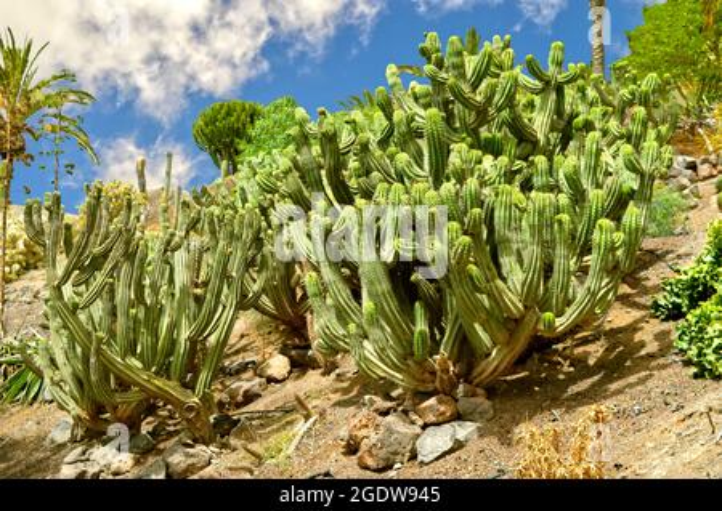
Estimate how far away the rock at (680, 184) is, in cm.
1298.4
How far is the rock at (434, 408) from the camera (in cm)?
659.0
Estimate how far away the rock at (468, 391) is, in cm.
671.9
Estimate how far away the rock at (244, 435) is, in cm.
788.1
